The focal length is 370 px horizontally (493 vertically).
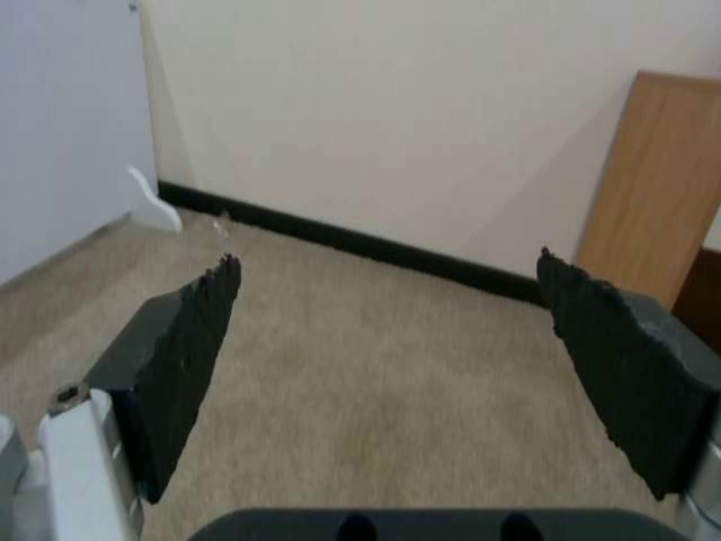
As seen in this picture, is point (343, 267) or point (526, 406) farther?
point (343, 267)

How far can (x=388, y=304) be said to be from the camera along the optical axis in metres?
0.824

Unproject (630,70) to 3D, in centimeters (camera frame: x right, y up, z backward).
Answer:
(52.8, 28.9, -71.9)

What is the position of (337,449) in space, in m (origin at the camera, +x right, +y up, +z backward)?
(-0.036, -0.200, -0.532)

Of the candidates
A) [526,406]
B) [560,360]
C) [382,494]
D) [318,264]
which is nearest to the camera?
[382,494]

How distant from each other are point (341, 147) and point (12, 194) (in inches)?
24.92

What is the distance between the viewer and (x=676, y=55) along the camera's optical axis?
69.7 cm

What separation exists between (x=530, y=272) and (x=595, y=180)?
206 millimetres

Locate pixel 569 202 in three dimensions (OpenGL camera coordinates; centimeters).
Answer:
(46.8, 10.8, -82.4)

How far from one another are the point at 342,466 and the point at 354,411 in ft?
0.277

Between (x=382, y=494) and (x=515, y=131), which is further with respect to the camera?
(x=515, y=131)

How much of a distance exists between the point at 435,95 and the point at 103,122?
0.742 metres

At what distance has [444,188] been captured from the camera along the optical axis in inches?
34.27

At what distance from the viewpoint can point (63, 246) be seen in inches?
29.93

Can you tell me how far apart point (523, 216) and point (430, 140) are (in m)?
0.256

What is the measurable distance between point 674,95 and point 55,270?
116.8 cm

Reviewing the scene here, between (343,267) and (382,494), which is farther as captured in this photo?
(343,267)

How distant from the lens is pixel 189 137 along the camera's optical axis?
96.0 cm

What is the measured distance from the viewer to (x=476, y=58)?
764mm

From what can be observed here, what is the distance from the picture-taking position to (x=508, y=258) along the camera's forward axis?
2.945 feet

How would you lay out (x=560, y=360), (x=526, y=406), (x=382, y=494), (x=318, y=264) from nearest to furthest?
1. (x=382, y=494)
2. (x=526, y=406)
3. (x=560, y=360)
4. (x=318, y=264)

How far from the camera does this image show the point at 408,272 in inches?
36.84

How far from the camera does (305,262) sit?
0.902 metres
